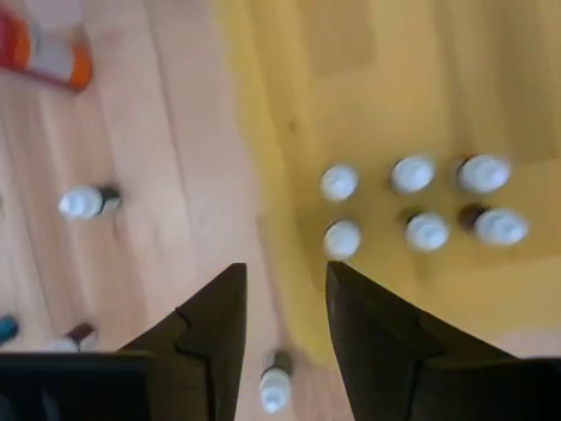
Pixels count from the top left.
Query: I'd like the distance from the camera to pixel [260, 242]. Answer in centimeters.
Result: approx. 24.9 cm
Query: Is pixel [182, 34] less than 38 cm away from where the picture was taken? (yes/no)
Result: yes
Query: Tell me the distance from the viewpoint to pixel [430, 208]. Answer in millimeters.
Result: approx. 237 mm
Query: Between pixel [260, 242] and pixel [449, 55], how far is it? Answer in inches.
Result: approx. 6.1 in
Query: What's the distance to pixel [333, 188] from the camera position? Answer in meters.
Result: approx. 0.200 m
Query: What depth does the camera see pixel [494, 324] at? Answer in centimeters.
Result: approx. 24.1 cm
